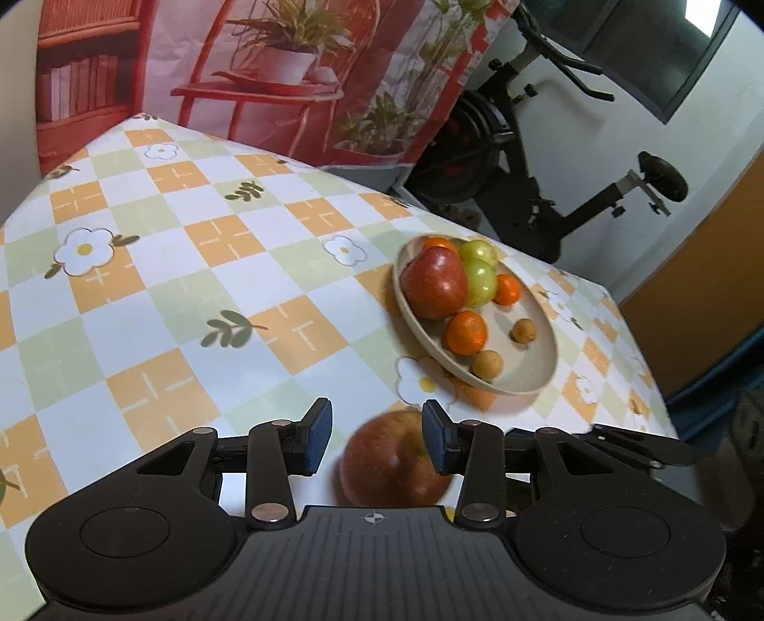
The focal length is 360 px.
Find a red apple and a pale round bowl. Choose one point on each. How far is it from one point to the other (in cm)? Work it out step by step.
Red apple: at (433, 283), depth ≈ 27.4 cm
Pale round bowl: at (529, 365), depth ≈ 33.7 cm
Gap in the image plane ≈ 13.3 cm
Depth gap = 33.7 - 27.4 = 6.3 cm
Total distance = √(gap in the image plane² + depth gap²) = √(13.3² + 6.3²) = 14.7 cm
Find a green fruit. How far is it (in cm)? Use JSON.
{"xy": [481, 277], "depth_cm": 32.5}
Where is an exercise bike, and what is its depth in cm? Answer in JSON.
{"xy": [460, 166], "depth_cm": 126.4}
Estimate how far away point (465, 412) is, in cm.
27.6
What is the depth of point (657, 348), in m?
0.75
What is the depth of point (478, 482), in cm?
7.1
